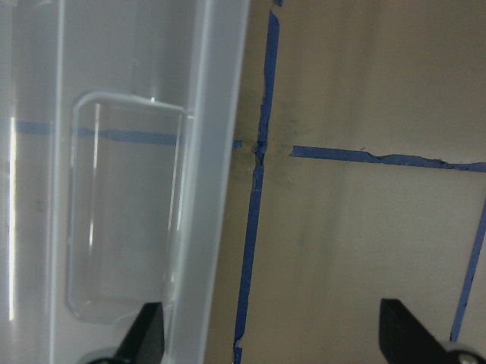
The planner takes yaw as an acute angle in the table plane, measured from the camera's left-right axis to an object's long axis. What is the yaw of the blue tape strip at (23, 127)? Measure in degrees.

~7°

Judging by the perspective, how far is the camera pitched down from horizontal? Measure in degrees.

~76°

